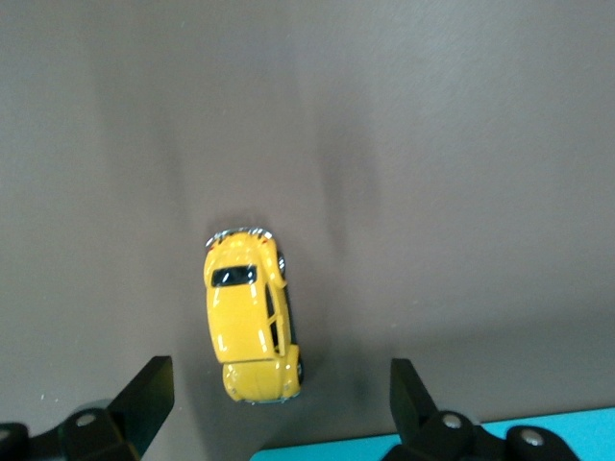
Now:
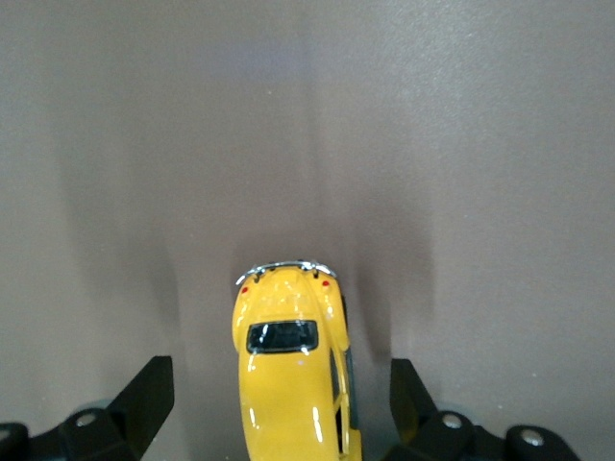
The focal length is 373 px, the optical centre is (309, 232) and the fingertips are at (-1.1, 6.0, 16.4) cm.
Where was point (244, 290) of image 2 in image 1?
[211, 249]
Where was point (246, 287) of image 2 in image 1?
[213, 247]
